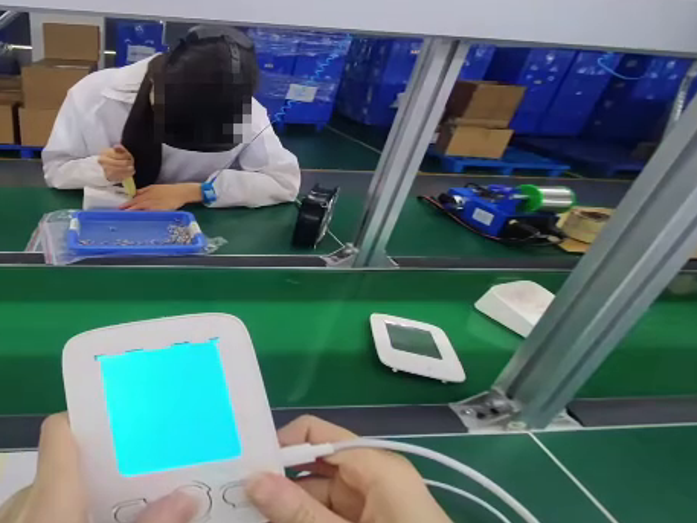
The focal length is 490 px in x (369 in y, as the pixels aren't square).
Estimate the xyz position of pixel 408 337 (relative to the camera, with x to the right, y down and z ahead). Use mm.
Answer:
(64, 122, 694)

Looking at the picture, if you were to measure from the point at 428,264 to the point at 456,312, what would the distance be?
0.360 feet

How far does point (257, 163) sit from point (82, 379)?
86.2cm

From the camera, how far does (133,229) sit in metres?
0.766

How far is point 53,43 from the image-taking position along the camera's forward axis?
123.10 inches

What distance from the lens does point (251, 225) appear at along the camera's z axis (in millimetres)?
1062

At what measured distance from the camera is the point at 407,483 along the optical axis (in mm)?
257

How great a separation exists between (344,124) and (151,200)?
206.06 inches

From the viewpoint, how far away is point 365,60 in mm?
5150

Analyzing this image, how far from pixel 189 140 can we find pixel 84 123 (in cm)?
25.9

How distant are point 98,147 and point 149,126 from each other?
162mm

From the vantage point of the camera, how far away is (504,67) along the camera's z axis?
5572 mm

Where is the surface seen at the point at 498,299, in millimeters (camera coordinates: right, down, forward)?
(189, 63, 793)

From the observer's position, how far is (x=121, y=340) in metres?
0.225

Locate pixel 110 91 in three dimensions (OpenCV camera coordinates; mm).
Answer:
(-434, -425, 804)

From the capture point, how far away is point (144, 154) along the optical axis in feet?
2.893

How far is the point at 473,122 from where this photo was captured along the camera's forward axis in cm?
475.9
